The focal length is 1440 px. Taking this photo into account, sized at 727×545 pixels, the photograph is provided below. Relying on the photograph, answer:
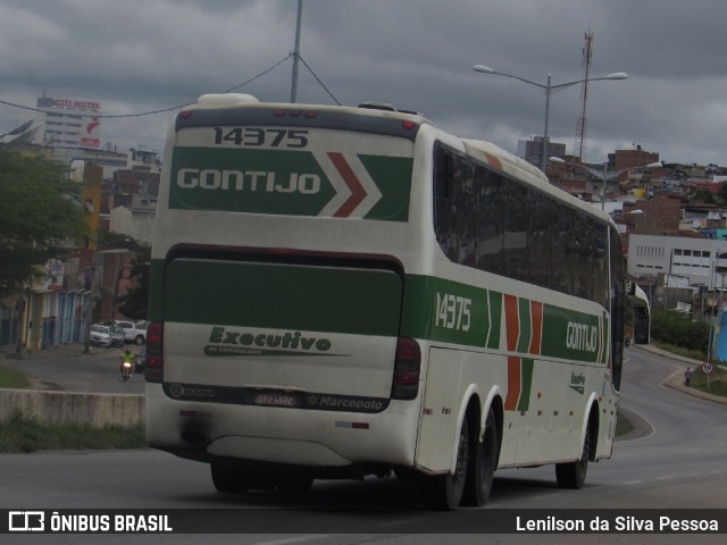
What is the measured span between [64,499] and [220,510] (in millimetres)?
1438

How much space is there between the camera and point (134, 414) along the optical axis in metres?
25.2

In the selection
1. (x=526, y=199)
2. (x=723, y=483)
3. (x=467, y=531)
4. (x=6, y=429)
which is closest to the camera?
(x=467, y=531)

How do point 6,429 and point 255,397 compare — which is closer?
point 255,397

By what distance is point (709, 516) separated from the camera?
1705 cm

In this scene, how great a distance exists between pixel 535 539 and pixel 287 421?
242cm

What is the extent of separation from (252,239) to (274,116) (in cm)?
117

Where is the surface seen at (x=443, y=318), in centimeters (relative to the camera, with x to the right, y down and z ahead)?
(74, 43, 1327)

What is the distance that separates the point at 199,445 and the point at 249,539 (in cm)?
228

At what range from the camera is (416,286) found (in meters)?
12.7

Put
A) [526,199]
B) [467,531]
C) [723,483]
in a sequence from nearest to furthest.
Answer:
[467,531] < [526,199] < [723,483]

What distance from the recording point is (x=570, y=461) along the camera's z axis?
64.4 feet

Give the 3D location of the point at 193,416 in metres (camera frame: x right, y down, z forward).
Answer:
(-1.54, 1.30, 13.00)

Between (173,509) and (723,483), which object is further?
(723,483)

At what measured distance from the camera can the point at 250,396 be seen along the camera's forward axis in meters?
12.9

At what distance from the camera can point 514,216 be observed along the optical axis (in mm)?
15828

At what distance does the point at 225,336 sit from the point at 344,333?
110 centimetres

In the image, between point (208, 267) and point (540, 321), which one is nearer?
point (208, 267)

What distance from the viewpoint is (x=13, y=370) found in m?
52.8

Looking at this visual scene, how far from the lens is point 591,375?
67.1 ft

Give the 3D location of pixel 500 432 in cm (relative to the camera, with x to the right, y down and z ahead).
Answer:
(150, 175, 1572)

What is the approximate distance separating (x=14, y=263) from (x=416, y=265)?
5945 cm

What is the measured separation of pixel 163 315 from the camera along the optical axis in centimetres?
1322
